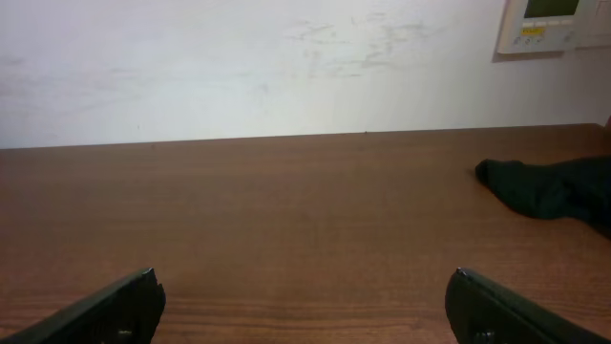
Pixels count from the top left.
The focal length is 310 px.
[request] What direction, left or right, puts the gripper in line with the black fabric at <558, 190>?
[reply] Right.
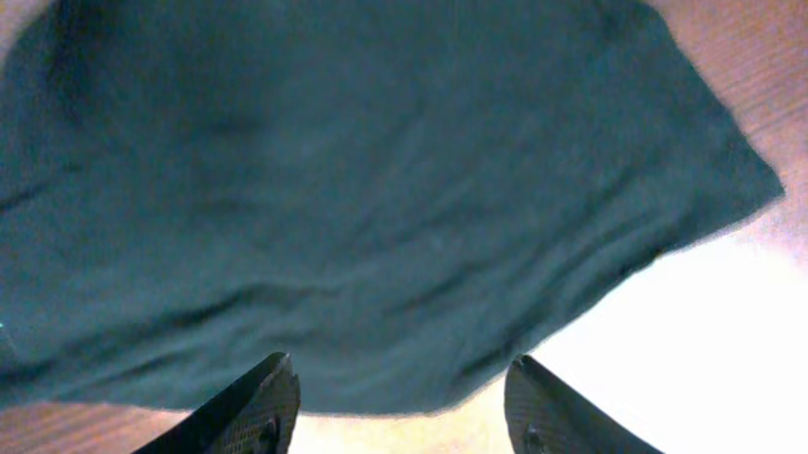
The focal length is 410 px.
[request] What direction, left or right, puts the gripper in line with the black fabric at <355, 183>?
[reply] Left.
